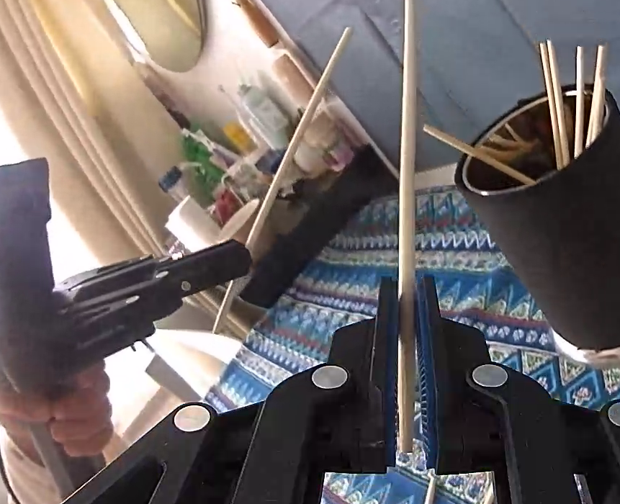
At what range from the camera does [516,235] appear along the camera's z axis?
0.738 ft

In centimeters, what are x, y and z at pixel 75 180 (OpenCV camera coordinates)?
(-63.4, -16.0, 105.3)

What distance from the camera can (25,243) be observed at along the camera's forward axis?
0.207 metres

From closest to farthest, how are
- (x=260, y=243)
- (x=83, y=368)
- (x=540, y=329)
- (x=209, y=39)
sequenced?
1. (x=83, y=368)
2. (x=540, y=329)
3. (x=260, y=243)
4. (x=209, y=39)

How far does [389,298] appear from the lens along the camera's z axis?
0.368ft

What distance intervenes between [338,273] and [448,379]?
567mm

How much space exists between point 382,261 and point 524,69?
1.004 feet

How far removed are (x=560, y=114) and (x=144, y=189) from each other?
3.568 ft

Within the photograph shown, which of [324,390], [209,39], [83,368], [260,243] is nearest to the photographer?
[324,390]

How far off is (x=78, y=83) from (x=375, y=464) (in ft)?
4.241

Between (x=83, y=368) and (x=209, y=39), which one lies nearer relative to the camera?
(x=83, y=368)

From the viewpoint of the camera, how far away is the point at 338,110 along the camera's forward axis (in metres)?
0.749

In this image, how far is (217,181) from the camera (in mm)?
1190

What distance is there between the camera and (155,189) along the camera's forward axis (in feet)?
3.766

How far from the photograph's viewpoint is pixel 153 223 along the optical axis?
112.3cm

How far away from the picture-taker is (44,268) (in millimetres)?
229

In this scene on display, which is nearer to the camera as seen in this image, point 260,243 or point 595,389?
point 595,389

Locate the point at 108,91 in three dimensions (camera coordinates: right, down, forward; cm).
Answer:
(-59.8, -42.3, 111.9)

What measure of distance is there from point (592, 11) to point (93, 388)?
1.649 feet

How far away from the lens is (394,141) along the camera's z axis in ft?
2.359

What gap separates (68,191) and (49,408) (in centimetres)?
99.0

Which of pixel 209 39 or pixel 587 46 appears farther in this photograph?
pixel 209 39

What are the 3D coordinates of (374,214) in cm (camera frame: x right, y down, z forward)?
(10.5, -6.0, 71.3)
